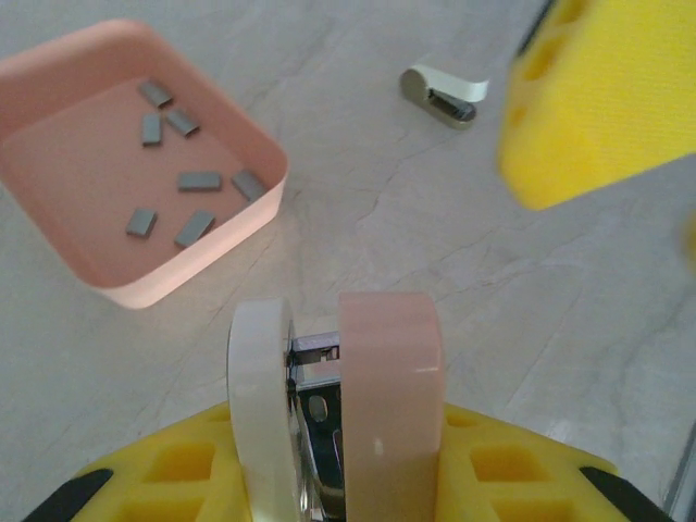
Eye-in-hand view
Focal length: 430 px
- What's the camera depth reading for point 184,102? [centimetres]
- As far as I can tell, point 184,102 is 30.9 centimeters from the camera.
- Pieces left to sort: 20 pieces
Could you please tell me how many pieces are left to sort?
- 20 pieces
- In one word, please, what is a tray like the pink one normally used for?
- Storage
- Give me the depth of point 218,83. [centimetres]
- The z-distance from the camera to point 218,83 is 33.4 centimeters.
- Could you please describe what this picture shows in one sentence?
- Yellow gripper fingers hold a white and pink object with a metal mechanism above a pale marbled surface, where there is a pink tray of small grey pieces, a small white and metallic object, and another yellow gripper part nearby.
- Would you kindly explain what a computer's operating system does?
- It manages the computer's hardware and lets other programs run.
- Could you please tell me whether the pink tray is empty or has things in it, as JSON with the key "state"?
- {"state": "has things in it"}
